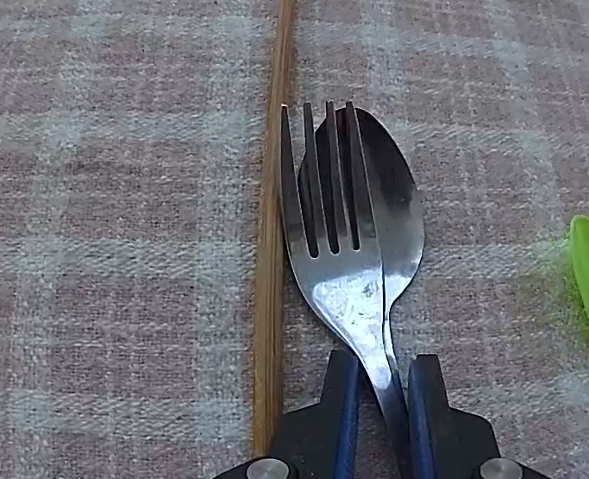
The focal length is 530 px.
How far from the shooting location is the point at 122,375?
12.3cm

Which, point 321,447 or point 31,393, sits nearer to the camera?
point 321,447

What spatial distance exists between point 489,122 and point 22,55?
0.510ft

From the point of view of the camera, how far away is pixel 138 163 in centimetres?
14.2

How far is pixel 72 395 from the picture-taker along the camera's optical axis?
0.392 feet

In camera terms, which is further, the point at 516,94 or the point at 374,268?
the point at 516,94

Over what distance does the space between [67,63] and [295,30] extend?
75mm

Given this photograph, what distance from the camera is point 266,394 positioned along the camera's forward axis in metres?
0.12

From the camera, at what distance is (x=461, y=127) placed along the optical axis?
0.516 feet

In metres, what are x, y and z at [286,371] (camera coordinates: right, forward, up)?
(-0.002, 0.127, -0.032)

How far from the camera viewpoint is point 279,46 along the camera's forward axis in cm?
15.9

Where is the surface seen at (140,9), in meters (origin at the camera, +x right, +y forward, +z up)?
(-0.054, 0.162, 0.076)

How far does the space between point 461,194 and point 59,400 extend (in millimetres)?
124

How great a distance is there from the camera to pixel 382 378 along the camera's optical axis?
12.4cm

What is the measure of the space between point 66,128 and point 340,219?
0.277 ft

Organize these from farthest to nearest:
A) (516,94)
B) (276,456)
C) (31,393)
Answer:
(516,94) → (31,393) → (276,456)

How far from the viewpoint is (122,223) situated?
136mm

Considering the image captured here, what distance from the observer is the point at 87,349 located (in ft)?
0.41

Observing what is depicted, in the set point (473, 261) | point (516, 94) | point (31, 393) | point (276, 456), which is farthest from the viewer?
point (516, 94)

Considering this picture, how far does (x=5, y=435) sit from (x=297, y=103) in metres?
0.12

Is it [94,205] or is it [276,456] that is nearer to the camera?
[276,456]

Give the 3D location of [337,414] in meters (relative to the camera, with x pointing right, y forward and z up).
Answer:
(0.008, 0.097, -0.033)

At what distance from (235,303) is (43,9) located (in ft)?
0.41
